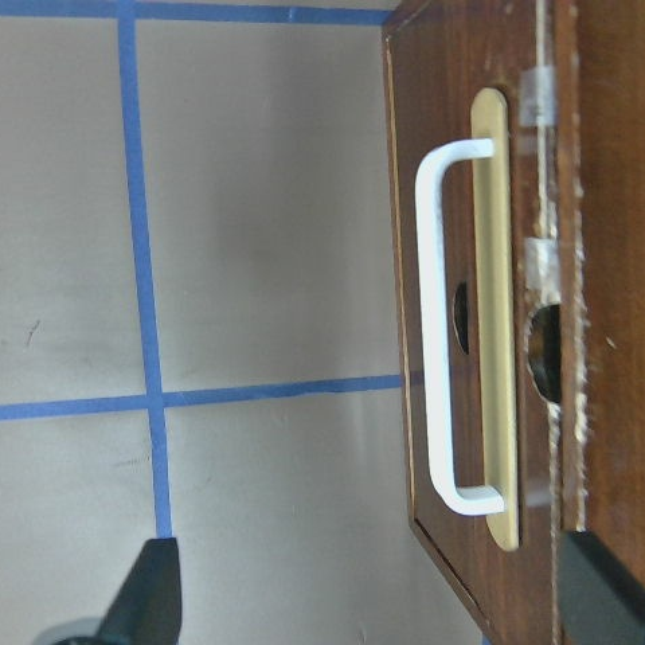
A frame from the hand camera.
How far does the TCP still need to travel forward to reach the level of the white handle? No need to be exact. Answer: Something like 12cm.
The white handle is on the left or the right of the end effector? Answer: It's right for the white handle.
